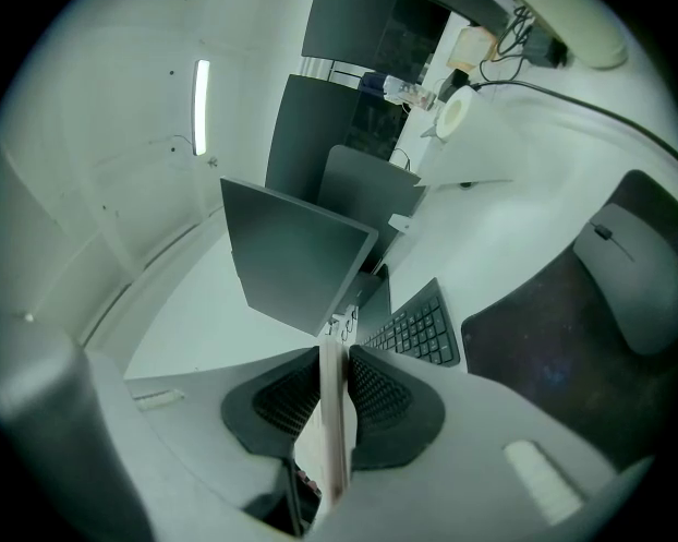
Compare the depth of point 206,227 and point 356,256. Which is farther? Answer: Point 206,227 is deeper.
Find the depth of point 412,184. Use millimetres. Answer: Estimated at 332 mm.
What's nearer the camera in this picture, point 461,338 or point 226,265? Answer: That would be point 461,338.
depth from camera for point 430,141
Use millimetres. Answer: Close to 361 mm.
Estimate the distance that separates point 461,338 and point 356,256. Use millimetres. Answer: I'd say 211 mm.
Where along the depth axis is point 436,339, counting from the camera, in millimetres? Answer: About 197 mm.
